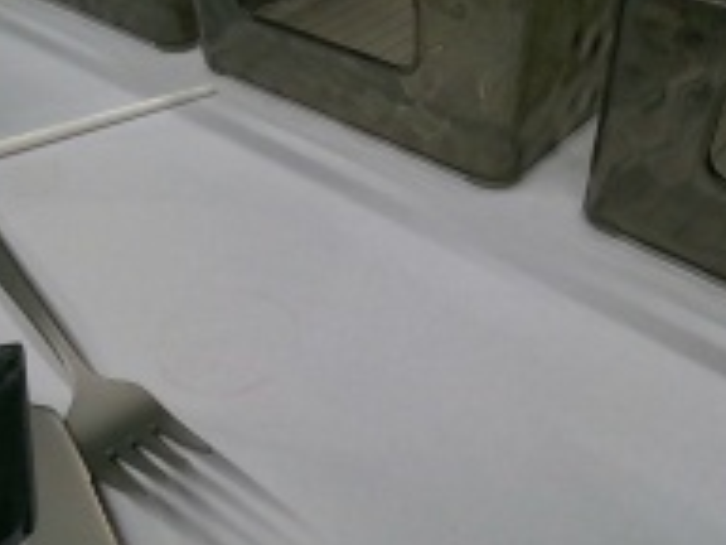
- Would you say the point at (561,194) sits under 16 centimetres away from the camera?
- No.
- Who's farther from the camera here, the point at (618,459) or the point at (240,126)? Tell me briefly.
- The point at (240,126) is further.
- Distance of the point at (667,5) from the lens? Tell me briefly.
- It's roughly 20.5 centimetres from the lens.
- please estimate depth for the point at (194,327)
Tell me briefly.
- Estimated at 22.9 centimetres.
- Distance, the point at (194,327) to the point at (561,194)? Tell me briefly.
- The distance is about 12.3 centimetres.
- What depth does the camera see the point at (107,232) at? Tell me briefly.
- The depth is 26.3 centimetres.
